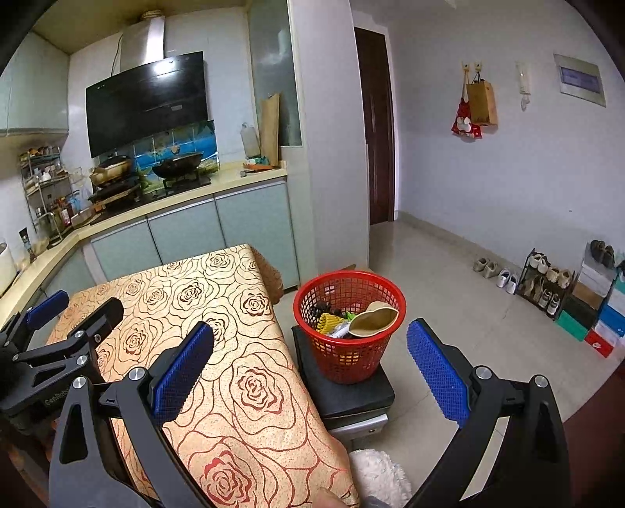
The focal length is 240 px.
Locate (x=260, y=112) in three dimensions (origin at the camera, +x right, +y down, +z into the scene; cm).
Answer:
(-33.2, -95.8, 136.5)

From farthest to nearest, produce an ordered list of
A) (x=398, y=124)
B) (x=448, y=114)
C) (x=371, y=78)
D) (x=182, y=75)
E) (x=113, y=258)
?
(x=398, y=124) → (x=371, y=78) → (x=448, y=114) → (x=182, y=75) → (x=113, y=258)

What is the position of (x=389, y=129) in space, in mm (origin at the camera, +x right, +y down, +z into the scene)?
(769, -1241, 2014)

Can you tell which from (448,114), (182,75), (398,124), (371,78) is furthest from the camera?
(398,124)

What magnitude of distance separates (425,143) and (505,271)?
128.9 centimetres

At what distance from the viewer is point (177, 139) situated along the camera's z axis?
1289 millimetres

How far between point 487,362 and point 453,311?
402 mm

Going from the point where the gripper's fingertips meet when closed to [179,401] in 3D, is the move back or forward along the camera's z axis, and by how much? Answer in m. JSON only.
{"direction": "back", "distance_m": 0.057}

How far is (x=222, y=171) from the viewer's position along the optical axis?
141.6cm

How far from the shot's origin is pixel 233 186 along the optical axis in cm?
110.2

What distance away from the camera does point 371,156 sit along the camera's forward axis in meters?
2.08

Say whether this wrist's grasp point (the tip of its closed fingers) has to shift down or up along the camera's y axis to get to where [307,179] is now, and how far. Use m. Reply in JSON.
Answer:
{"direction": "up", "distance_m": 0.369}

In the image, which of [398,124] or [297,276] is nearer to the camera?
[297,276]

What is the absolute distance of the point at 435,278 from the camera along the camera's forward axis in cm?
150.7

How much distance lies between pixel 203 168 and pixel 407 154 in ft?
6.01

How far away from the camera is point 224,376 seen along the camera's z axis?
0.30 m

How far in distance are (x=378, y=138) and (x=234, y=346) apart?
2.23 metres

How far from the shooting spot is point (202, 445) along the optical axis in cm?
19.9

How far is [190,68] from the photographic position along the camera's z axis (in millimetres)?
1016

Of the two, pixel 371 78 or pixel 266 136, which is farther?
pixel 371 78

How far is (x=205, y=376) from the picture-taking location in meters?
0.29

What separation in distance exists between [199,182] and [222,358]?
3.696ft

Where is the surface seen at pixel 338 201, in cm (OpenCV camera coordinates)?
(13.1, -25.4, 108.8)

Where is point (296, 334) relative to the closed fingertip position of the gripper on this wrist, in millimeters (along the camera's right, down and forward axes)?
(-37, 167, 479)

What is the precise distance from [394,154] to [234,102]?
159.0cm

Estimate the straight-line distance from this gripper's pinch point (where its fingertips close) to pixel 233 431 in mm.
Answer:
217
